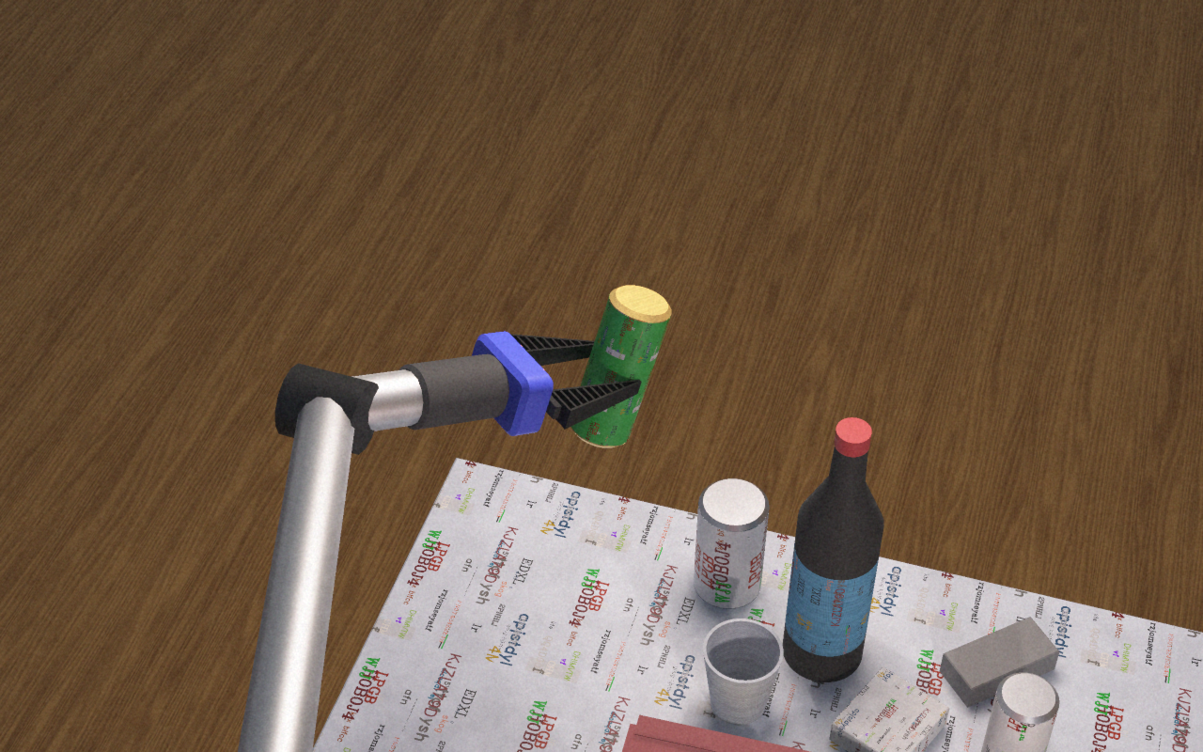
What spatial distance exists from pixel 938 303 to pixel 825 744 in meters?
1.926

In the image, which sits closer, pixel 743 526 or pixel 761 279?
pixel 743 526

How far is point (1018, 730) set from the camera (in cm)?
162.9

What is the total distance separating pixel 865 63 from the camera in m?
4.114

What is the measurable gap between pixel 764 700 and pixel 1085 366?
187.9 centimetres

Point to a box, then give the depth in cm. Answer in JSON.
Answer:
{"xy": [889, 717], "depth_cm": 174.7}

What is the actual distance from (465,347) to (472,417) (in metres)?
1.984

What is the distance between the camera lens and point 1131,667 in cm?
182.2

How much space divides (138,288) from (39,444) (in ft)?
1.351

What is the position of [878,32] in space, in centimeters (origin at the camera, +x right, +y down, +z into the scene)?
(60.1, -74.5, 419.6)

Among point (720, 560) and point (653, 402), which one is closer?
point (720, 560)

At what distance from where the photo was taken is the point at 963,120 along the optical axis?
13.036 feet

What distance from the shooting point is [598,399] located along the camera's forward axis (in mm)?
1545

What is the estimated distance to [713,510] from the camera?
5.891 feet

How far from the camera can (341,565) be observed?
312.0 centimetres

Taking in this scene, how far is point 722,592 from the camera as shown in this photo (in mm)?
1847

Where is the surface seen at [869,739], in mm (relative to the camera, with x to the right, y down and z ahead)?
(240, 325, 1730)

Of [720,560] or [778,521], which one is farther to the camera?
[778,521]

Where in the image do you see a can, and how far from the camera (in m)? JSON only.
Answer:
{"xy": [730, 542], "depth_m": 1.795}
